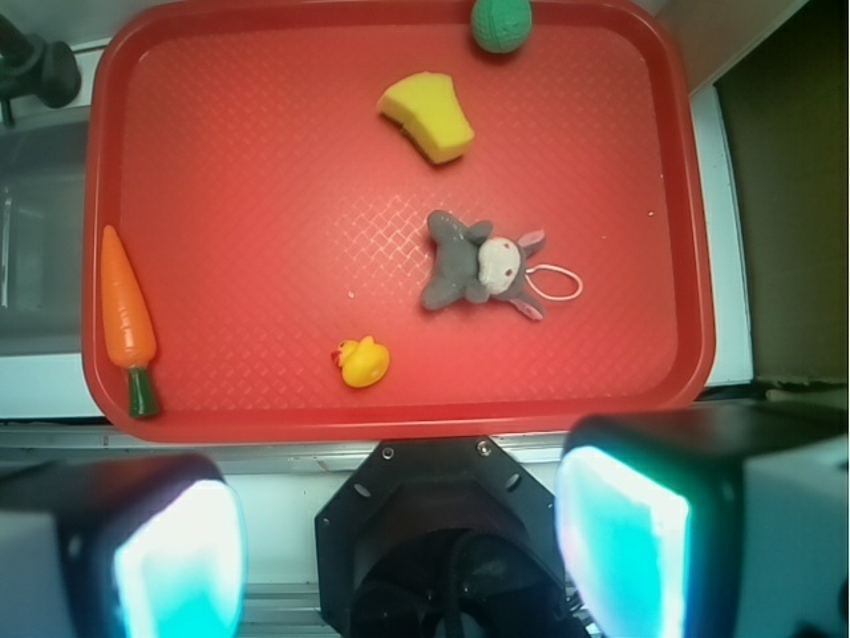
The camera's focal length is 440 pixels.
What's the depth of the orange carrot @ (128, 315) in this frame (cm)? Estimated at 26.8 cm.
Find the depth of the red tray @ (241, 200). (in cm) It's roughly 29.2 cm from the lens.
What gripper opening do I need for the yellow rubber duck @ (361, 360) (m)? Roughly 0.031 m.
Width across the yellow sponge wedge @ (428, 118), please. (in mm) I'd put it at 39 mm.
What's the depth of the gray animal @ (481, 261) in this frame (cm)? That's 25.7 cm.
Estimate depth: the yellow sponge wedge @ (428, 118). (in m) Its depth is about 0.269 m.
